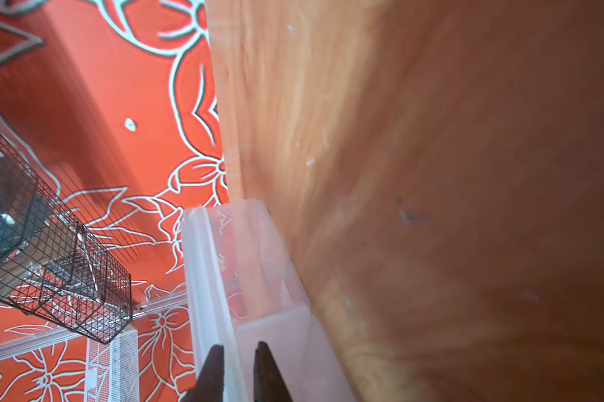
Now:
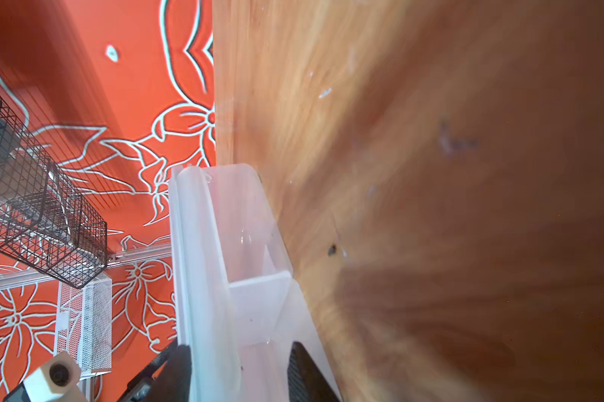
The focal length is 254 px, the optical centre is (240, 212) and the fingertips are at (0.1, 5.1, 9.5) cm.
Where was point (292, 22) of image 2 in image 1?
[278, 101]
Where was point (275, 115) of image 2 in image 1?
[275, 170]
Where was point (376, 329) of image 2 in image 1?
[387, 376]
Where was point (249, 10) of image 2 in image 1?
[244, 86]
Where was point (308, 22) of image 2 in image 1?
[289, 104]
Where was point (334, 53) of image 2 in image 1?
[312, 132]
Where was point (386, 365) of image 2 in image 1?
out of view
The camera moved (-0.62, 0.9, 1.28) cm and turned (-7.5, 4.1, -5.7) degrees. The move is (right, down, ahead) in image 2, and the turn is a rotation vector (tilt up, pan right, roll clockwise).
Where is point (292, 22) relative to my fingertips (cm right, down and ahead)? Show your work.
Same point in image 1: (278, 101)
Lens distortion: small
Corrected for the turn = (278, 101) rotated by (7.5, -4.1, 5.7) degrees = (275, 64)
Parallax in y = 64 − 22 = 42 px
Pixels from centre = 64 − 212 = -148 px
Depth = (focal length × move down − pixels from centre × move ahead) ÷ parallax = (254 × 0.9 − (-148) × 1.28) ÷ 42 = (228.6 − (-189.44)) ÷ 42 = 418.04 ÷ 42 = 10.0 cm
Right of the camera ≈ 2.0 cm
Down from the camera ≈ -7.0 cm
Offset = (right, down, depth) − fingertips = (2.0, -7.0, 10.0) − (0.1, 5.1, 9.5) = (1.9, -12.1, 0.5) cm
Between the fingers? no
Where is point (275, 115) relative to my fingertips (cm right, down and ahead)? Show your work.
Same point in image 1: (275, 170)
Lens distortion: small, but non-square pixels can throw off triangulation
Depth ≈ 14.3 cm
Right of the camera ≈ 2.0 cm
Down from the camera ≈ -5.1 cm
Offset = (right, down, depth) − fingertips = (2.0, -5.1, 14.3) − (0.1, 5.1, 9.5) = (1.9, -10.2, 4.8) cm
Between the fingers? no
